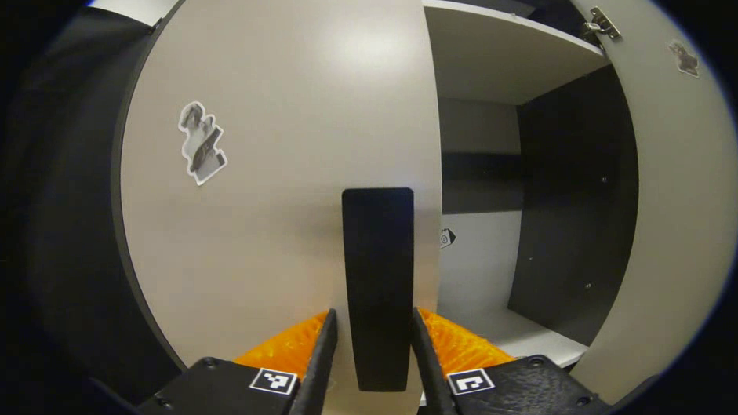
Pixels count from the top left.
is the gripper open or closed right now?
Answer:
closed around the black piece
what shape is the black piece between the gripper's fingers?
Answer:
it's a long rectangle with slightly rounded corners.
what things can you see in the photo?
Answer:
cabinet doors, shelves, a hinge, stickers, a black handle and gripper fingers
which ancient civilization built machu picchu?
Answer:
the inca built machu picchu in the 15th century.
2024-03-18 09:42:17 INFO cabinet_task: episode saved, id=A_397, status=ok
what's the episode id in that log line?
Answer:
A_397
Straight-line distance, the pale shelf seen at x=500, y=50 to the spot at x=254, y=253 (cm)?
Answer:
Approx. 33.9cm.
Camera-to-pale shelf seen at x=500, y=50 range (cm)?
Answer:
Approx. 21.2cm.
